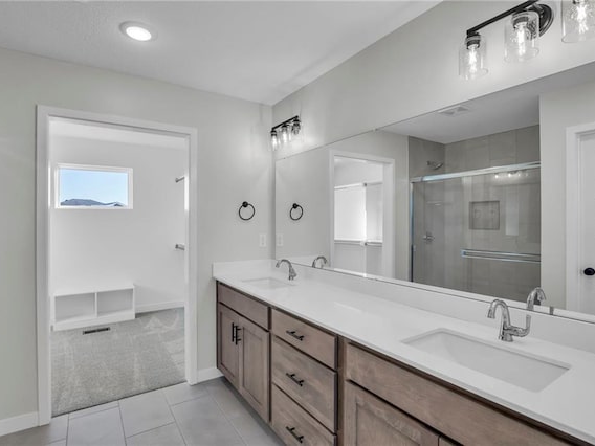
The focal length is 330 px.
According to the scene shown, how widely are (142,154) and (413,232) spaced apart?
407 centimetres

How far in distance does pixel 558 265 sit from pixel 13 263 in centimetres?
294

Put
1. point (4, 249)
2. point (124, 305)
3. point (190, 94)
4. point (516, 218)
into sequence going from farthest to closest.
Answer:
point (124, 305) > point (190, 94) > point (4, 249) > point (516, 218)

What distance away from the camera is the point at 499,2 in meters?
1.42

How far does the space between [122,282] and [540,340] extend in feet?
15.0

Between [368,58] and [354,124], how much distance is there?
1.32 feet

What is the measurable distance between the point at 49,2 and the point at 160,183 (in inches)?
127

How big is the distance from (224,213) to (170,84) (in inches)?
43.8

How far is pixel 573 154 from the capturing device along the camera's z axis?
48.4 inches

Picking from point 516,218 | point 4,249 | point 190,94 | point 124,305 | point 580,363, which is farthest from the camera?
point 124,305

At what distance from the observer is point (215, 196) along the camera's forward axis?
279cm

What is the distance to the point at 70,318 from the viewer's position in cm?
400

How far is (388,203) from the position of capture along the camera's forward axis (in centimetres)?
198

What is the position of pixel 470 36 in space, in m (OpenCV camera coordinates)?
(0.76, -0.82, 1.46)

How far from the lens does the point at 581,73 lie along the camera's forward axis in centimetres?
121

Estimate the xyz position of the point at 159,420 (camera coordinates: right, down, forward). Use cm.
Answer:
(-91, 130, 216)

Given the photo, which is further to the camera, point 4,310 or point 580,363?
point 4,310

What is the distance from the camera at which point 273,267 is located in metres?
3.02

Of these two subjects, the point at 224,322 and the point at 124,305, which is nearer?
the point at 224,322

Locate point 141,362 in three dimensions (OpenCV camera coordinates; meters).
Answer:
(-1.42, 1.28, 3.00)

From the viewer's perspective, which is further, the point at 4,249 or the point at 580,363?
the point at 4,249

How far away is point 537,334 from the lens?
130 cm

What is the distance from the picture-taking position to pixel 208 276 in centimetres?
276
